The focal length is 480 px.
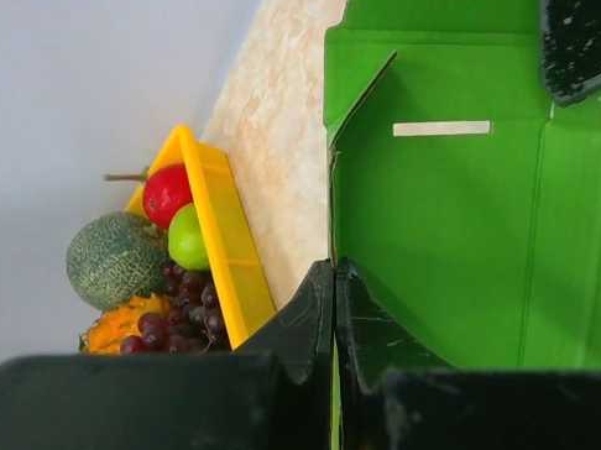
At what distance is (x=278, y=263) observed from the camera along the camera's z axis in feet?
1.545

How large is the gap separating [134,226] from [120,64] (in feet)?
0.597

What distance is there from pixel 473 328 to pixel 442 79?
0.291 feet

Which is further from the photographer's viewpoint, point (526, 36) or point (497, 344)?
point (497, 344)

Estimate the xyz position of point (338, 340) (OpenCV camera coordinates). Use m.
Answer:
(0.007, 0.021, 0.090)

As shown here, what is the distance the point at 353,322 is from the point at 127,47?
20.98 inches

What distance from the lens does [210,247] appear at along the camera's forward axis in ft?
1.467

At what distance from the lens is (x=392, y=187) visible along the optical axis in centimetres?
15.9

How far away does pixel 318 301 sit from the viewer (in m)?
0.107

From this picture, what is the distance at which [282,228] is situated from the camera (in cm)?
47.5

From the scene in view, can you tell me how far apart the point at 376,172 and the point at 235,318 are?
280 millimetres

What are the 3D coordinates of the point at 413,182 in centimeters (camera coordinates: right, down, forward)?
(3.8, -1.4, 16.0)

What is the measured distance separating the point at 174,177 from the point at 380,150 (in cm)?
41.3

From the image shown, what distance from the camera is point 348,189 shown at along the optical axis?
0.156 m

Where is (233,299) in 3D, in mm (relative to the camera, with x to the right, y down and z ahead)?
(-57, 63, 420)

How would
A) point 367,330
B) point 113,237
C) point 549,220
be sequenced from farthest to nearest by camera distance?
point 113,237
point 549,220
point 367,330

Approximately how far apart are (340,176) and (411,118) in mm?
30

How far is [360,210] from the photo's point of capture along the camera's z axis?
15.9cm

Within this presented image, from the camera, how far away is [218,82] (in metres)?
0.613

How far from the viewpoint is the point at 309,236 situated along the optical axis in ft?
1.450

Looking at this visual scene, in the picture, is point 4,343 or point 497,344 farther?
point 4,343

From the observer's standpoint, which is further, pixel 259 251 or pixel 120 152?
pixel 120 152

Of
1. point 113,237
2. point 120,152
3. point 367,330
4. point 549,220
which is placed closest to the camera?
point 367,330
